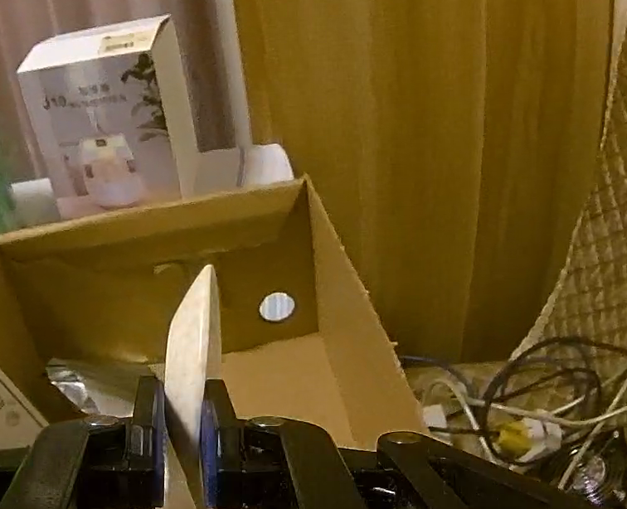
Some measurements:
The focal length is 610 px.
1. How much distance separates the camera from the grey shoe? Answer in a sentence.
The camera can't see the grey shoe from here.
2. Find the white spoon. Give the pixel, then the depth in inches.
<193, 343>, 5.2 inches
